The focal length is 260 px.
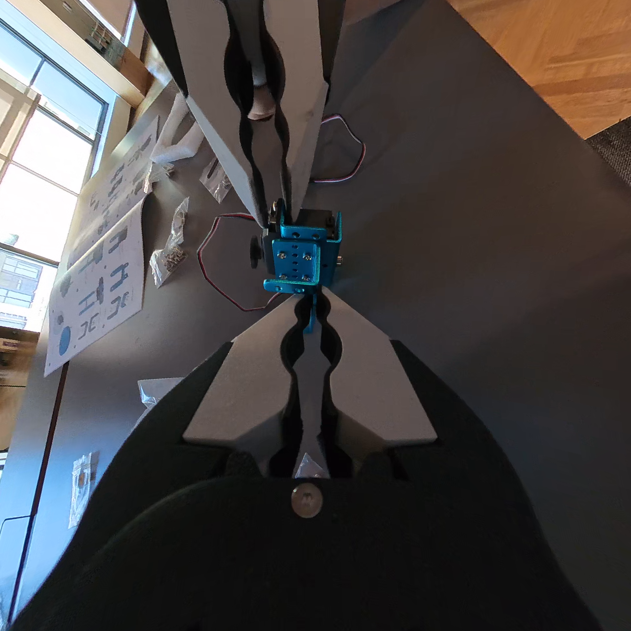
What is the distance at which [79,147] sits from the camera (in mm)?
3970

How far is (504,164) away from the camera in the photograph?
143mm

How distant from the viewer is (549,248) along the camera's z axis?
122 mm

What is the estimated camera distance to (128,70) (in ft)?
14.400

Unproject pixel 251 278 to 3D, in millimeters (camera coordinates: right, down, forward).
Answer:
(-55, -32, 229)

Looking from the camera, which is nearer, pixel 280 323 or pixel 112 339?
pixel 280 323

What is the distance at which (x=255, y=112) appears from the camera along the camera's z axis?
19.1 cm

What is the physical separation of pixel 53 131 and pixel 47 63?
131.0 cm

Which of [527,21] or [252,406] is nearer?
[252,406]

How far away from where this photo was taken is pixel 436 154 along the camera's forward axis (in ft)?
0.546

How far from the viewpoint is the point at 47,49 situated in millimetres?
3878

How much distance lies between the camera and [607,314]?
106 millimetres

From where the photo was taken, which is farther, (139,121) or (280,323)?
(139,121)

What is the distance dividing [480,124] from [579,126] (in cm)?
139.8

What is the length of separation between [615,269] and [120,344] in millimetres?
422

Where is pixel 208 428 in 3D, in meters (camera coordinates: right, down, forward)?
(-0.027, 0.029, 0.067)

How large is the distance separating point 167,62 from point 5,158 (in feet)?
16.371
